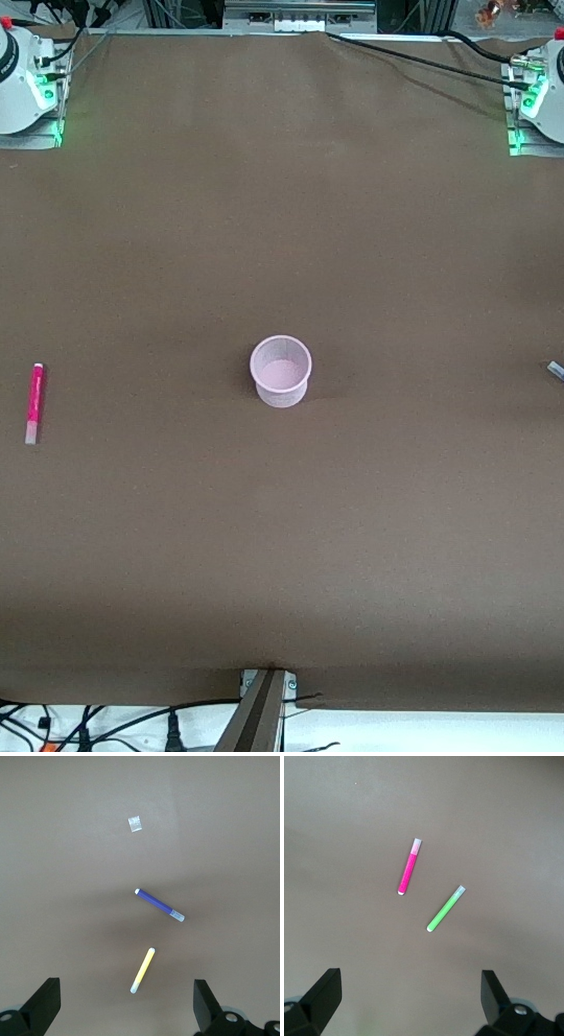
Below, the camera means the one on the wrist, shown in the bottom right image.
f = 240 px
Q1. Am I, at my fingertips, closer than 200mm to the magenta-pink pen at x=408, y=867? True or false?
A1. False.

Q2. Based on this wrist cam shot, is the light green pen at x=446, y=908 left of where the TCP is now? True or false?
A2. False.

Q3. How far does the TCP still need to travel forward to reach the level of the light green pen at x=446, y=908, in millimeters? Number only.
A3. 388

